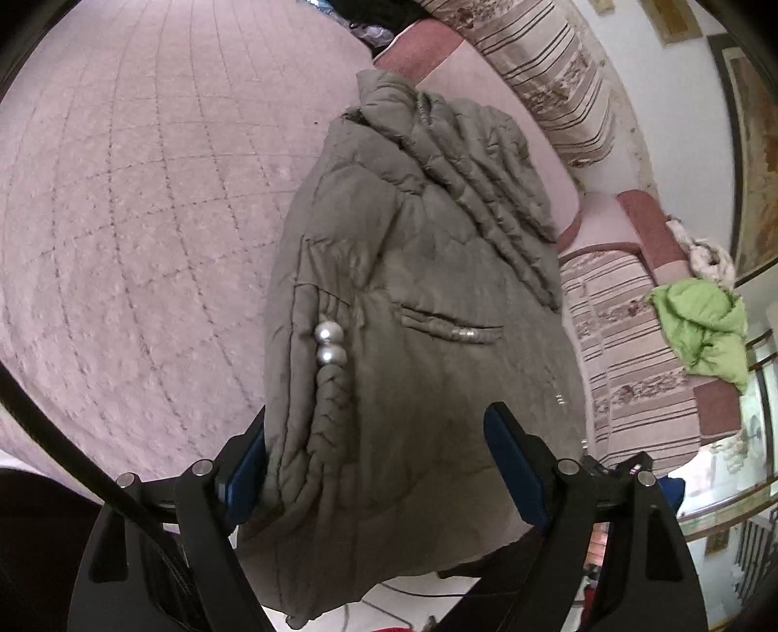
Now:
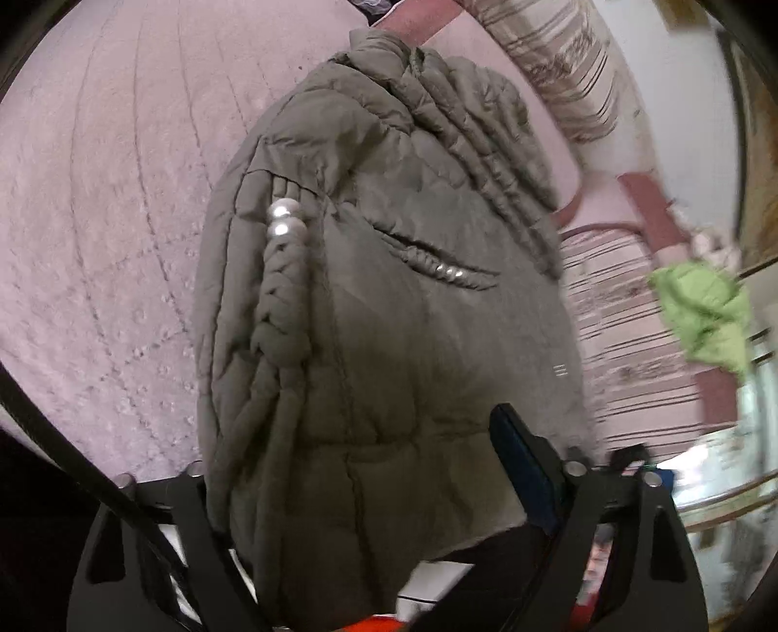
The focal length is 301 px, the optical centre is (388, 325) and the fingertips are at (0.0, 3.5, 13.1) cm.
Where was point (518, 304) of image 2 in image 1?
[522, 346]
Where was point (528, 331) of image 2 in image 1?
[531, 370]
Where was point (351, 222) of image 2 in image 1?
[381, 313]
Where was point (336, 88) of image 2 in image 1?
[357, 161]
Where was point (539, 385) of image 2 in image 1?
[541, 418]
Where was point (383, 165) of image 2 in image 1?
[404, 239]
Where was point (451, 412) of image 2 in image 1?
[462, 456]
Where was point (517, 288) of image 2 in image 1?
[520, 331]
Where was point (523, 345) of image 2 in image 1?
[527, 384]
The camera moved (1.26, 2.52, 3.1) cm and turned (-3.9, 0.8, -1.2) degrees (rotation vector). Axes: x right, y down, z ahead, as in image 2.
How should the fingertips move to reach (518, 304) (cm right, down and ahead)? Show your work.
In image 1: (522, 346)
Lens distortion: too large to triangulate
Depth by eye ~ 27.2 cm
Right of the camera ~ 12.6 cm
Down from the camera ~ -2.1 cm
Offset = (right, down, depth) - fingertips = (12.6, -2.1, 27.2) - (0.0, 3.5, 13.1) = (12.6, -5.6, 14.1) cm
Between the fingers? no
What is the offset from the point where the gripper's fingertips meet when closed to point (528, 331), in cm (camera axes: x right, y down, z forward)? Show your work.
In image 1: (531, 370)
Lens distortion: too large to triangulate
Depth by eye ~ 27.1 cm
Right of the camera ~ 13.6 cm
Down from the camera ~ 0.6 cm
Offset = (right, down, depth) - fingertips = (13.6, 0.6, 27.1) - (0.0, 3.5, 13.1) = (13.6, -2.9, 14.0) cm
Between the fingers? no
